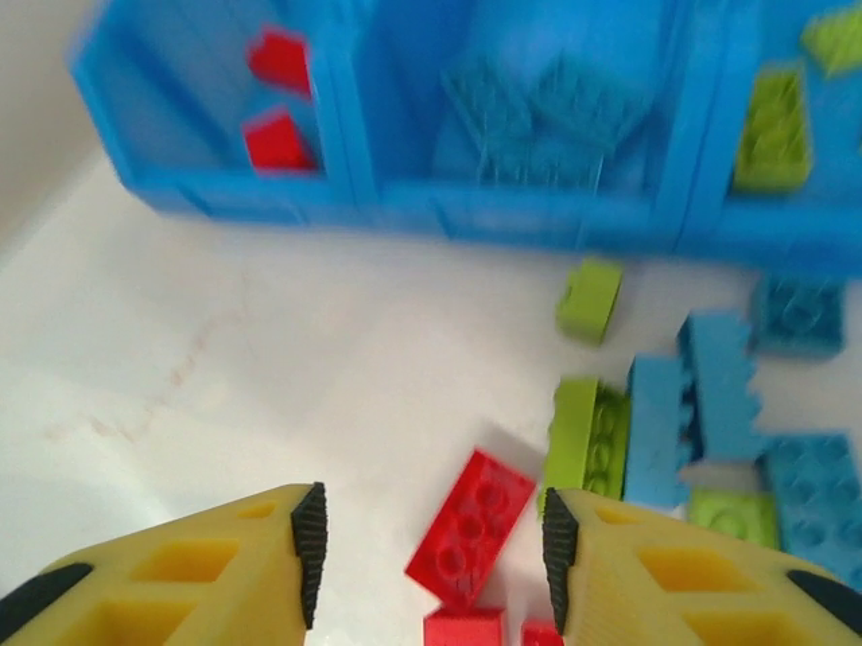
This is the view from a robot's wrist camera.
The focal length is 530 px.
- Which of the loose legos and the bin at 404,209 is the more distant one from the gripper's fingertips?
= bin
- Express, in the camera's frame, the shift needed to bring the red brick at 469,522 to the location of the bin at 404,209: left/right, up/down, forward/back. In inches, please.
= left 1.2, up 5.7, forward 1.1
